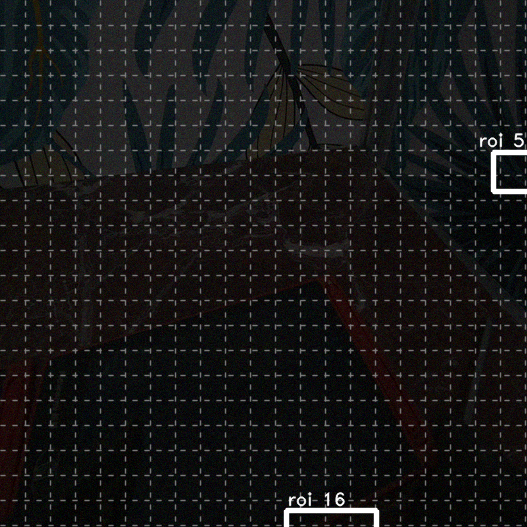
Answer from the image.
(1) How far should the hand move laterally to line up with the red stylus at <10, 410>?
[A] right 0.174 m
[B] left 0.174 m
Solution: [B]
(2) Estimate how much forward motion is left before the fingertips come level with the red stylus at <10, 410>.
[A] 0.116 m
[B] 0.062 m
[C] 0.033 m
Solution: [B]
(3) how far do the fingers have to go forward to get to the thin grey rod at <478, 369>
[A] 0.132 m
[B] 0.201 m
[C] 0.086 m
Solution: [C]
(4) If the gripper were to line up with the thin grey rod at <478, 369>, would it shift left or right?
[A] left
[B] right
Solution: [B]
